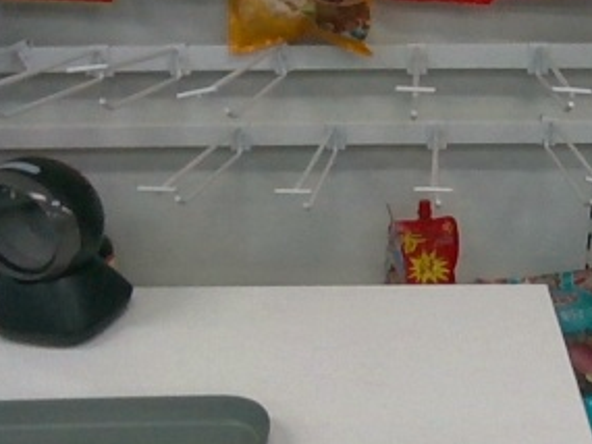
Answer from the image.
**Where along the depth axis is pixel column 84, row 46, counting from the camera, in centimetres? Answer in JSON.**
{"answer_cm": 114.0}

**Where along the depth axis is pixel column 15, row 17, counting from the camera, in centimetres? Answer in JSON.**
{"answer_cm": 113.6}

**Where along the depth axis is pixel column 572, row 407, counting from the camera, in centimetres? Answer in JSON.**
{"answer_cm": 54.3}

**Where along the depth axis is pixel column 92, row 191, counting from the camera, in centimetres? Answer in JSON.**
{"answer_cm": 67.2}

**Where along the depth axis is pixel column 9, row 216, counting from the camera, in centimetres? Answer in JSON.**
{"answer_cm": 66.2}

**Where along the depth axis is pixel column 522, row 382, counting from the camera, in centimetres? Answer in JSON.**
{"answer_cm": 57.5}

